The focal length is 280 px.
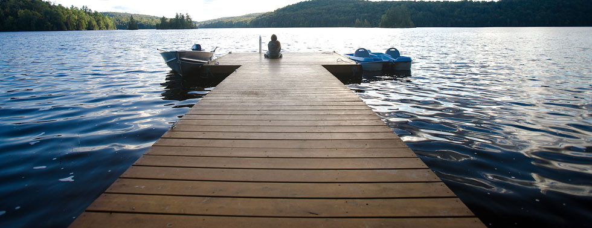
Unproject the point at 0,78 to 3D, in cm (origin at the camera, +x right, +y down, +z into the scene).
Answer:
(-1088, -131, 1030)

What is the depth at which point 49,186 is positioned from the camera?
10.7 feet

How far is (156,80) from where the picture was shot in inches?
418

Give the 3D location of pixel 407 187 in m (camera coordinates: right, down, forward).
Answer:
(0.87, 0.57, 2.17)

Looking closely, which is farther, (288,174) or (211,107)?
(211,107)

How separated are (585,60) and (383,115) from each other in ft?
51.6

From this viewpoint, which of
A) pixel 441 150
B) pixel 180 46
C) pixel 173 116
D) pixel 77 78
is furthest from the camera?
pixel 180 46

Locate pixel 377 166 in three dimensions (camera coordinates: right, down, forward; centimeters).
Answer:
(74, 47, 255)

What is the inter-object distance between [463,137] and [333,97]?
2322 mm

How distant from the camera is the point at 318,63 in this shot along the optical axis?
1066cm

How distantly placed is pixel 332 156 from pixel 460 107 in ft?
17.4

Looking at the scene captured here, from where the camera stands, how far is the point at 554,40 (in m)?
30.0

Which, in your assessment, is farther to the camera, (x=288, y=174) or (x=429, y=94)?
(x=429, y=94)

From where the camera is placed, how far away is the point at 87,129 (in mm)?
5195

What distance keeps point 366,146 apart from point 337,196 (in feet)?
3.64

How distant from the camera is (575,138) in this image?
15.1 feet

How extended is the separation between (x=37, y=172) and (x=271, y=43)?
30.0 feet

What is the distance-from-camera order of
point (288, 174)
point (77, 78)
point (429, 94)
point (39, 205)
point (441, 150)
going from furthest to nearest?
point (77, 78), point (429, 94), point (441, 150), point (39, 205), point (288, 174)

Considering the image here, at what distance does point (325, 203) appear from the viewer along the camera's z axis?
6.44 ft

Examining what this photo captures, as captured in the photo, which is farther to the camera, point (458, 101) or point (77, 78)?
point (77, 78)

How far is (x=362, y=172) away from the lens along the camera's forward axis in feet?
7.96

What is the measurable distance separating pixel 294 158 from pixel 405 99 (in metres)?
5.78

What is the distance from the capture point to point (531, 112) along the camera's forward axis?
19.9 ft
